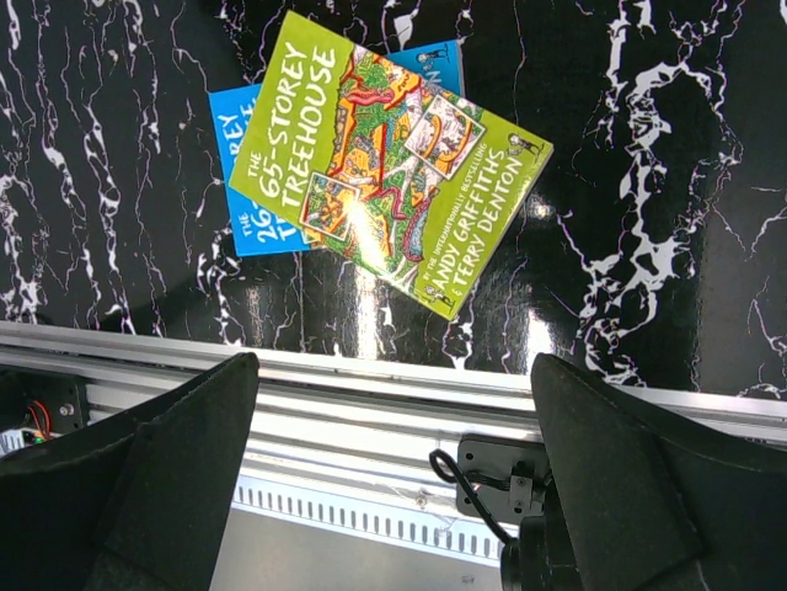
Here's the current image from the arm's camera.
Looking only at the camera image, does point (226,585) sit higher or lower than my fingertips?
lower
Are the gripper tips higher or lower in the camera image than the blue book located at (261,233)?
lower
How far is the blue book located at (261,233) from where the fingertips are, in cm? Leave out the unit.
27.3
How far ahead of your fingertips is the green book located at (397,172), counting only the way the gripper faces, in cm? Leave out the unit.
19.0
